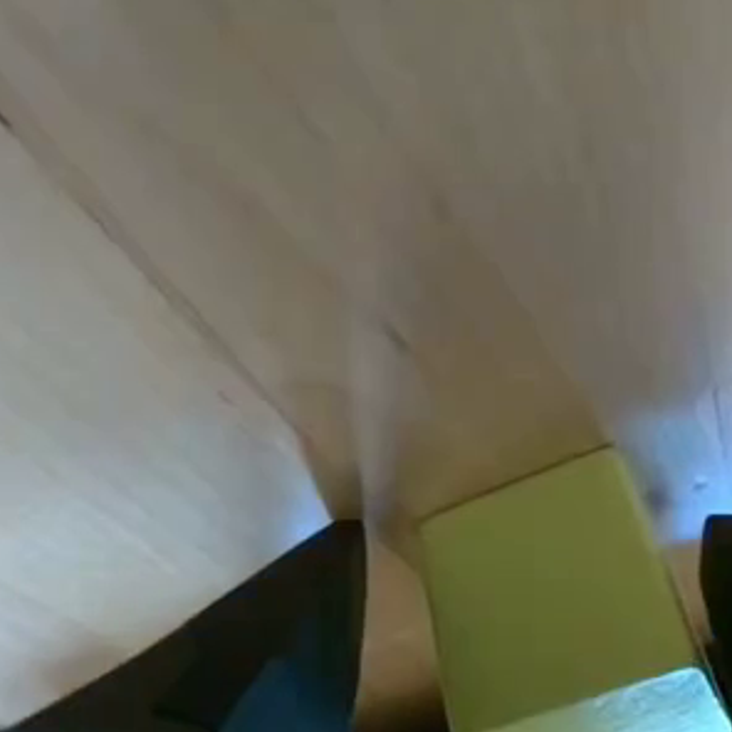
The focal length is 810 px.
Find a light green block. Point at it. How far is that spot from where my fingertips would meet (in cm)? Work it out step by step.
Where the fingertips would meet: pixel (529, 568), depth ≈ 10.9 cm
Light green block: pixel (572, 673), depth ≈ 8.6 cm
Forward = object depth - fingertip depth = 8.6 - 10.9 = -2.3 cm
Right of the fingertips ≈ 0.2 cm
Down from the fingertips ≈ 0.7 cm
Distance = √(forward² + right² + down²) = √((-2.3)² + 0.2² + 0.7²) = 2.4 cm
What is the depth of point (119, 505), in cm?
9.3
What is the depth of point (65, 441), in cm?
8.3
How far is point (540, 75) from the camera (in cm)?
6.2
